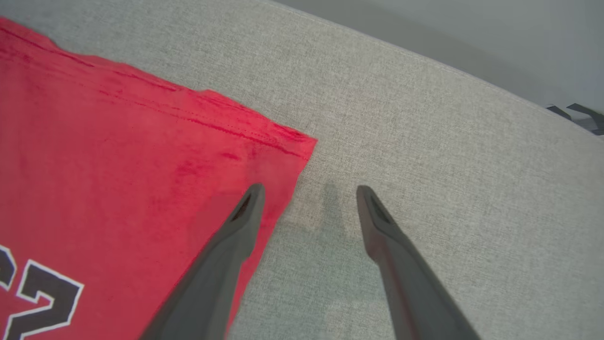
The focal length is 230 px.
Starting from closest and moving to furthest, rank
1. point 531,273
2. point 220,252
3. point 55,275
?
point 220,252 → point 55,275 → point 531,273

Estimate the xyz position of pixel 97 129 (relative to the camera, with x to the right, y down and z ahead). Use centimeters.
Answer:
(-14.2, -2.7, 15.7)

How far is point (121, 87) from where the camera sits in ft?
0.531

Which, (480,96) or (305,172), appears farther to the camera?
(480,96)

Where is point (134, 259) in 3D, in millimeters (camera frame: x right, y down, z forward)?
(-112, 61, 153)

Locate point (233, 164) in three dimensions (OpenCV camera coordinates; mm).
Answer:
(-48, -3, 165)

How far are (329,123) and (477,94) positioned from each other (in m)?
0.132

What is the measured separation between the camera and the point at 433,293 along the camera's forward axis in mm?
60

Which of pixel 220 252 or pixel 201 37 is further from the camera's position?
pixel 201 37

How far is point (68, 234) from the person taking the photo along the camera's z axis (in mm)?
151

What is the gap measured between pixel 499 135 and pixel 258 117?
20.0 centimetres

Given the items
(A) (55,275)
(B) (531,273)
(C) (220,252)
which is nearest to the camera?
(C) (220,252)

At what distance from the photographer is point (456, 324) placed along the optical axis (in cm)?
5.3

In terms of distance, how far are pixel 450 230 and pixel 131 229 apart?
23.1 cm

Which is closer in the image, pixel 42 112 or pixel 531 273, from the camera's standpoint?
pixel 42 112

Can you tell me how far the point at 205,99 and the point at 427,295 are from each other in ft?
0.556

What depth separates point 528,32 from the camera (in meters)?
0.263

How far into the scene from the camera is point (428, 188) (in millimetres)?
178

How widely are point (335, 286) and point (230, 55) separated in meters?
0.187

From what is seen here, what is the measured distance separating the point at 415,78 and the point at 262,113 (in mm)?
127

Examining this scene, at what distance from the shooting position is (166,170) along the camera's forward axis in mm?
160

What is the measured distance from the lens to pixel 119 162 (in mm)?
157

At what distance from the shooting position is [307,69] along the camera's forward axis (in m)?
0.179
